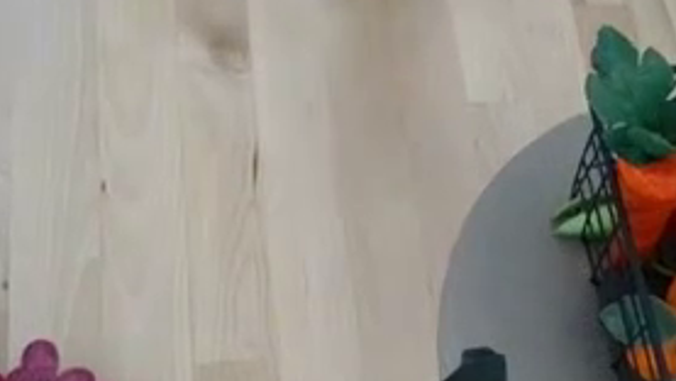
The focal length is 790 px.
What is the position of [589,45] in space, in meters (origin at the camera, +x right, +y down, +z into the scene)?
(0.188, -0.109, 0.582)

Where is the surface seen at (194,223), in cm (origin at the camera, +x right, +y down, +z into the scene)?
(-8.3, 2.1, 50.3)

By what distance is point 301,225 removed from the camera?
0.507 meters

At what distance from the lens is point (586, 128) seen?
0.551 meters

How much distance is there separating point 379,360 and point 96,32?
0.277 metres

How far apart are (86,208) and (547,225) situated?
284 mm

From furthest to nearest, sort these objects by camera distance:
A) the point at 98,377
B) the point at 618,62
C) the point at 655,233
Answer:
the point at 98,377 > the point at 655,233 > the point at 618,62

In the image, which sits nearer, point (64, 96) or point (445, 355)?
point (445, 355)

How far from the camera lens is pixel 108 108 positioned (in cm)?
53.3

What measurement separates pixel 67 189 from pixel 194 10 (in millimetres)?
147

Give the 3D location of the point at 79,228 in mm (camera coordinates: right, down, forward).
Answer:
(-146, 24, 498)

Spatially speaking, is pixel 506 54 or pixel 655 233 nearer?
pixel 655 233

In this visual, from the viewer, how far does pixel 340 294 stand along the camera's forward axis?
19.25 inches

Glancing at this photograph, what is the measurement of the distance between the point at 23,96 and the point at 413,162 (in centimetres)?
24.0

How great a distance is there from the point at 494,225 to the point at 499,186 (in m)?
0.029

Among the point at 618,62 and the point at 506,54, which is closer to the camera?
the point at 618,62

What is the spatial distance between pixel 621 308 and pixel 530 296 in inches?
2.97

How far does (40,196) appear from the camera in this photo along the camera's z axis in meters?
0.505

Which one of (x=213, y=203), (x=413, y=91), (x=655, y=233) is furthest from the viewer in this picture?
(x=413, y=91)

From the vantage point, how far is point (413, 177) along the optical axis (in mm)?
527

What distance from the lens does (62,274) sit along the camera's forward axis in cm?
48.5

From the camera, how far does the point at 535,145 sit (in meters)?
0.543

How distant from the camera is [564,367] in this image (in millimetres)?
476
